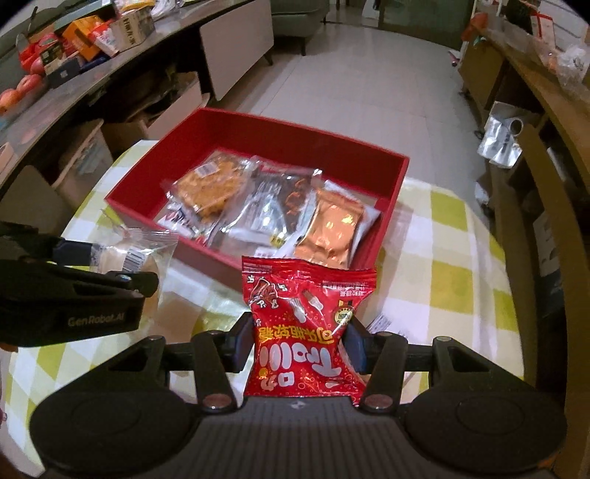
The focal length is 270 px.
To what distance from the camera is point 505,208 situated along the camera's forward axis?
0.482 m

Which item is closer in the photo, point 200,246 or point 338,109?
point 200,246

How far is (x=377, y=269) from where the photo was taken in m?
0.269

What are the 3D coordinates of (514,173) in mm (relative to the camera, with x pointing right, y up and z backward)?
(520, 197, -480)

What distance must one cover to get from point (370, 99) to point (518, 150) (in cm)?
59.0

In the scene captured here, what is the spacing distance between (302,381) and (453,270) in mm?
228

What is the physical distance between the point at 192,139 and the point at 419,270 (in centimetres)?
32.6

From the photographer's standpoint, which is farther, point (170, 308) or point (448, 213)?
point (448, 213)

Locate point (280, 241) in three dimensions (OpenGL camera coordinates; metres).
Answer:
(-0.016, 0.015, -0.271)

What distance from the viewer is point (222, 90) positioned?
0.734m

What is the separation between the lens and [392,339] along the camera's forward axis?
91mm

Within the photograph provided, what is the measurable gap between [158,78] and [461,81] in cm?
145.6

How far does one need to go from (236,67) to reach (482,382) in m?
1.012

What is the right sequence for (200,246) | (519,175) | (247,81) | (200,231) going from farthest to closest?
(247,81)
(519,175)
(200,231)
(200,246)

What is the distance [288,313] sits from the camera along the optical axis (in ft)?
0.425

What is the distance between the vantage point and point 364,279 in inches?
5.30

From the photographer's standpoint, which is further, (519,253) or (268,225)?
(519,253)

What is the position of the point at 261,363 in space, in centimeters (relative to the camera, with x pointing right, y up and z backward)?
(-1.7, -5.0, -12.1)

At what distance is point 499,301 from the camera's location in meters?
0.266

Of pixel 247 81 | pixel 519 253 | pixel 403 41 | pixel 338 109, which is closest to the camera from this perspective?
pixel 519 253

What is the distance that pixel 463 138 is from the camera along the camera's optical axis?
2.609 feet

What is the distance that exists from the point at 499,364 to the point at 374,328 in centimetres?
16.2

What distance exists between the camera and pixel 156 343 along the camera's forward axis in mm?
80
